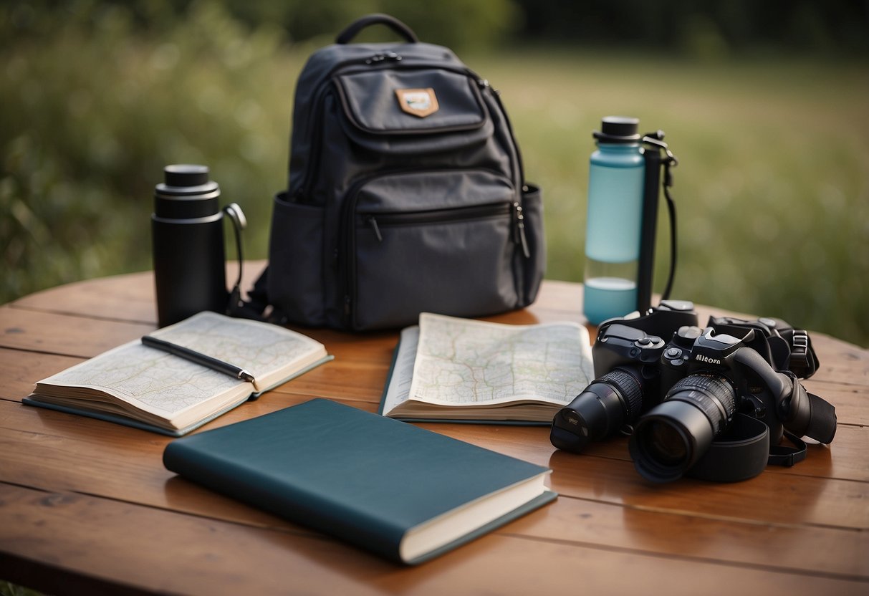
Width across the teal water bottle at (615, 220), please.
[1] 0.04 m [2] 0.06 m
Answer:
2
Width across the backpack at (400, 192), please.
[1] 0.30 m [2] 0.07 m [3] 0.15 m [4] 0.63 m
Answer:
1
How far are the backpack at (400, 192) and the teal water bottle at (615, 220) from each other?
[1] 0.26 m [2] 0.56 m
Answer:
1
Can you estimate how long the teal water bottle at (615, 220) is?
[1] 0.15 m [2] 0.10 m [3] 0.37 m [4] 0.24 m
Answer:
4
